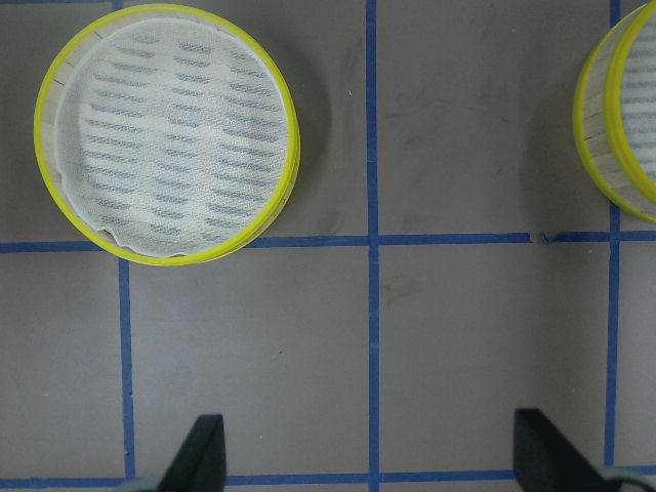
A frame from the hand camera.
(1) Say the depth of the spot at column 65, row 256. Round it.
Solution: ~46 cm
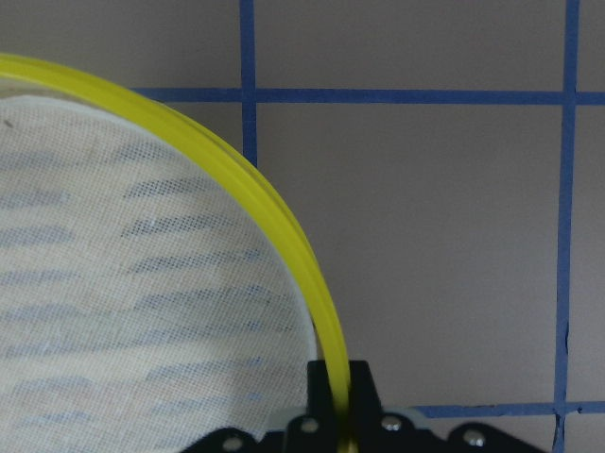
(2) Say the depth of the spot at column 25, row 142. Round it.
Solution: ~16 cm
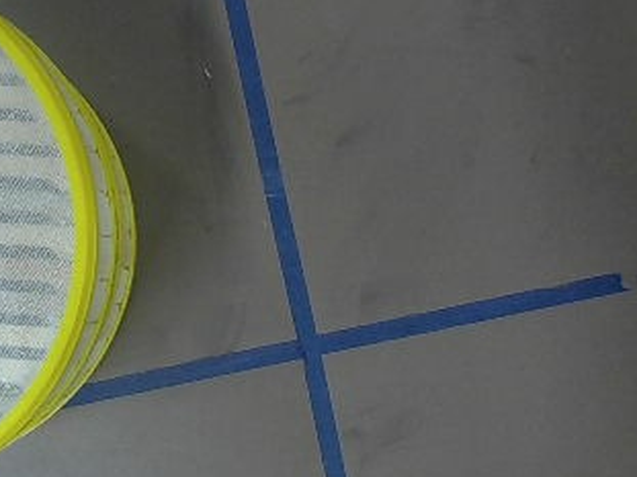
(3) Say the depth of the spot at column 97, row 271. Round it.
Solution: ~35 cm
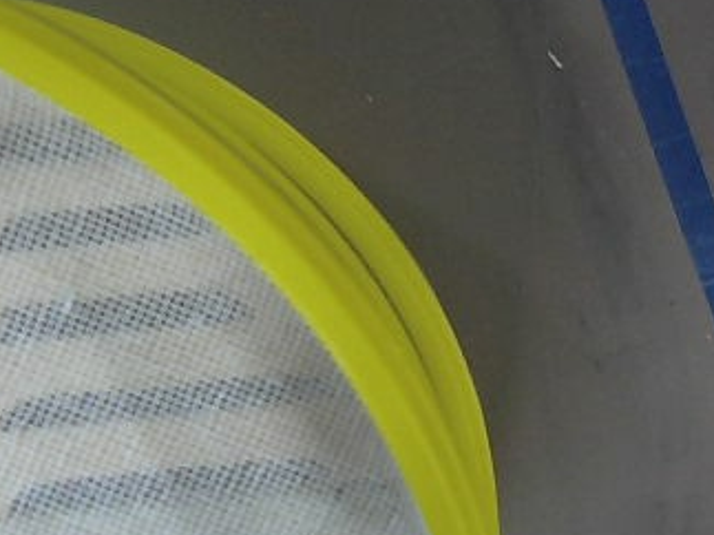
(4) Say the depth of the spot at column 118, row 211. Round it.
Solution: ~16 cm
